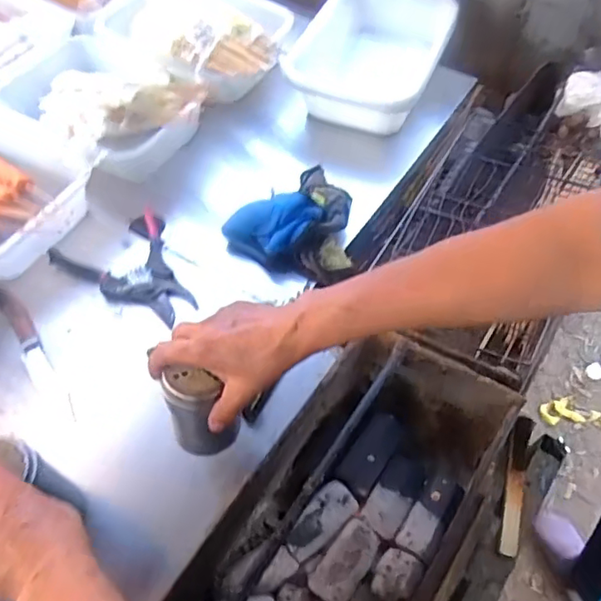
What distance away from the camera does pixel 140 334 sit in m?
0.71

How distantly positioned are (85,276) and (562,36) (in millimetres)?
843

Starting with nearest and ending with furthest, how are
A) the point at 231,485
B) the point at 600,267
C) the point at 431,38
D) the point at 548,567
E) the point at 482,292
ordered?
1. the point at 600,267
2. the point at 482,292
3. the point at 231,485
4. the point at 431,38
5. the point at 548,567

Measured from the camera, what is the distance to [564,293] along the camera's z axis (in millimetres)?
372

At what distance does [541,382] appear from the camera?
1.46m

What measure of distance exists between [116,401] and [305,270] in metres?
0.27

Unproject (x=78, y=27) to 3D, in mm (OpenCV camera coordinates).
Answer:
(-336, -416, 943)

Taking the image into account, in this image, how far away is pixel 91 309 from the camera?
0.73 metres

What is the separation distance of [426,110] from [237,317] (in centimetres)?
59.7

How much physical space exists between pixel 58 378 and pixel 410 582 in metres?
0.45

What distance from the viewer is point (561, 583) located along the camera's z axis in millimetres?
1187

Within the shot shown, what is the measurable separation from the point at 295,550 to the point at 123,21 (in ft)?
2.58

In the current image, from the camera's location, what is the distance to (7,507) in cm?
44.7

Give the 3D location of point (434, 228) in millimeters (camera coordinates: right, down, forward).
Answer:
(170, -90, 725)

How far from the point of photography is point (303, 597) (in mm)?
572

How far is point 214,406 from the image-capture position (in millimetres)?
504

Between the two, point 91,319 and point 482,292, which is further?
point 91,319

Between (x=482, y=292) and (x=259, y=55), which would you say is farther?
(x=259, y=55)

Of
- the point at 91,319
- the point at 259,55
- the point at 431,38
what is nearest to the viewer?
the point at 91,319

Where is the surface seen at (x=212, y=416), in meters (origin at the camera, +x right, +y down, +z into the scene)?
(-0.075, 0.101, 0.506)

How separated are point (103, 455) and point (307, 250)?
0.33 meters

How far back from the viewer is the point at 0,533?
43.2 cm

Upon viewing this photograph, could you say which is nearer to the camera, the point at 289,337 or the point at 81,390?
the point at 289,337
